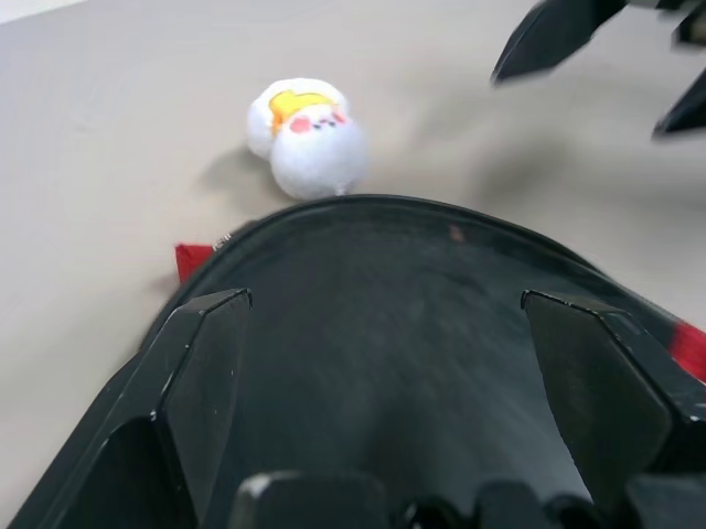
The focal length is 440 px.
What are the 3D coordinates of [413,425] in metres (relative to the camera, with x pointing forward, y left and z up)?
(0.133, -0.018, -0.048)

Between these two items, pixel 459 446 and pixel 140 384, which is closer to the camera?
pixel 140 384

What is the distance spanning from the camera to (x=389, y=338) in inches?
6.02

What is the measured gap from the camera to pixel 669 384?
0.203 ft

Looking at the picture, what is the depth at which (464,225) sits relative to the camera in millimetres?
184

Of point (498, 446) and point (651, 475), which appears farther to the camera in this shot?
point (498, 446)

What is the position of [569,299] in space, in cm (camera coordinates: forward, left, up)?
(9.2, -4.5, -0.7)

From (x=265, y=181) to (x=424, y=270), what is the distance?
10.8 centimetres

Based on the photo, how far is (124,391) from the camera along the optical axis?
0.061 metres

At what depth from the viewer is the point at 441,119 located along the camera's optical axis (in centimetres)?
28.7

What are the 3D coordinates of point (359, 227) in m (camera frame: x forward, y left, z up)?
(0.183, -0.002, 0.017)

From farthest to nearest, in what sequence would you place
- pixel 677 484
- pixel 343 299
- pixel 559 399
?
pixel 343 299 → pixel 559 399 → pixel 677 484

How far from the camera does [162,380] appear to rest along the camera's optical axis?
0.204ft

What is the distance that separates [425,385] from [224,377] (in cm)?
8.0

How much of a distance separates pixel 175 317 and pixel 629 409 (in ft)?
0.244

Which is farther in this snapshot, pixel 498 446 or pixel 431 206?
pixel 431 206

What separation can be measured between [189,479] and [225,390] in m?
0.019

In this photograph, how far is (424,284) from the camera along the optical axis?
16.9 cm

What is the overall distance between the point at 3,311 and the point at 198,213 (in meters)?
0.087

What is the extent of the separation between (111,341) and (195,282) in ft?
0.124

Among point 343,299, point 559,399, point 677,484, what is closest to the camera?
point 677,484

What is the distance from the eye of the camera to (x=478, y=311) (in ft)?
0.534

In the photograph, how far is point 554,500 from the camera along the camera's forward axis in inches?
2.56
